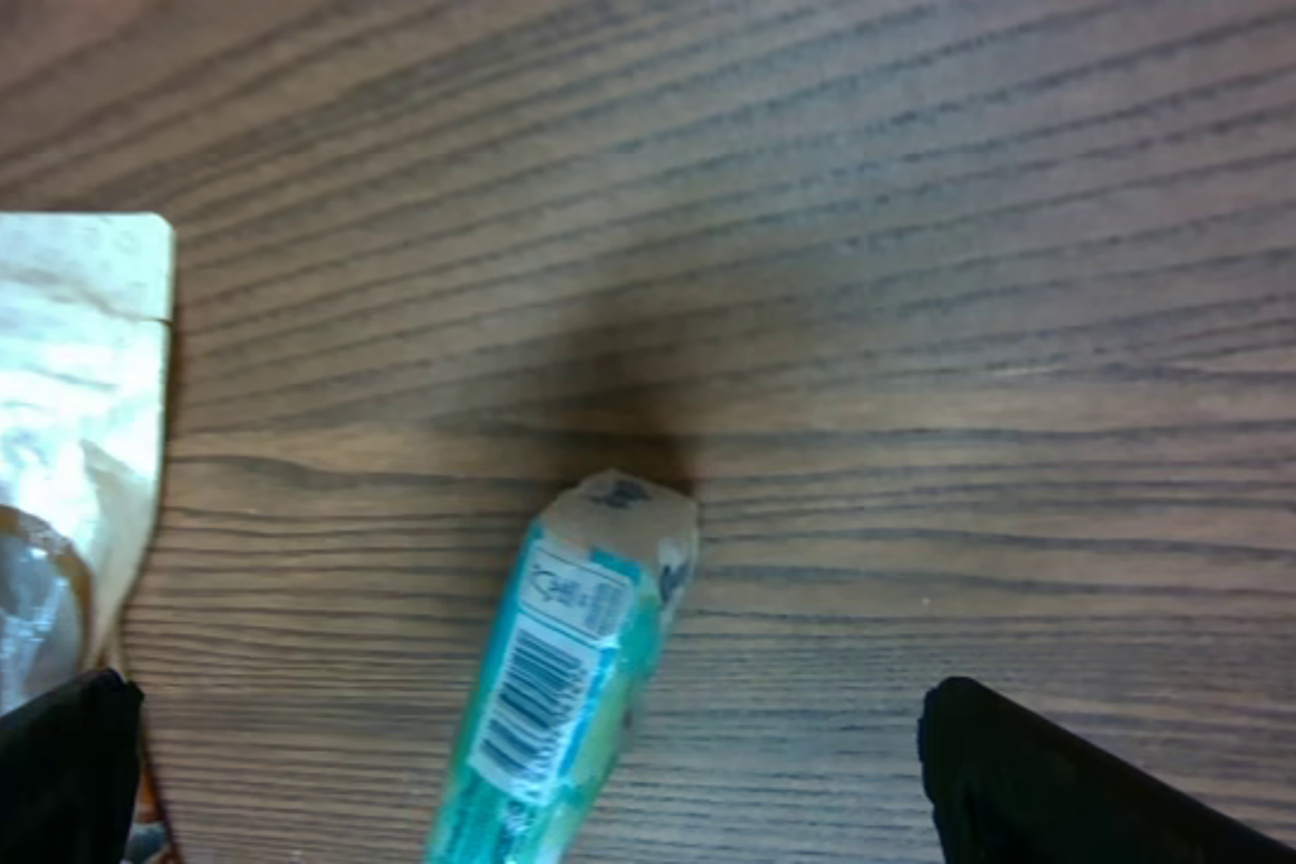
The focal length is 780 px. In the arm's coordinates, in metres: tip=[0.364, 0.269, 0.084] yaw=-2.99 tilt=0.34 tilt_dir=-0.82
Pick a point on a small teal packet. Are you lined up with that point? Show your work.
Small teal packet: pixel (608, 553)
Where the gripper would land: (590, 612)
Offset right in the picture ≈ 0.002 m
Offset up in the picture ≈ 0.010 m
Picture right, in the arm's axes = (cos(yaw), sin(yaw)) = (cos(-2.99), sin(-2.99)) = (-0.989, -0.151)
Picture up, in the arm's axes = (-sin(yaw), cos(yaw)) = (0.151, -0.989)
Move = offset right × picture right + offset up × picture up = 0.002 × (-0.989, -0.151) + 0.010 × (0.151, -0.989) = (0.000, -0.010) m
New position = tip + move = (0.364, 0.269) + (0.000, -0.010) = (0.364, 0.259) m
Distance to move = √(0.000² + (-0.010)²) = 0.010 m
Lined up (within 0.02 m)? 0.010 < 0.02, so yes
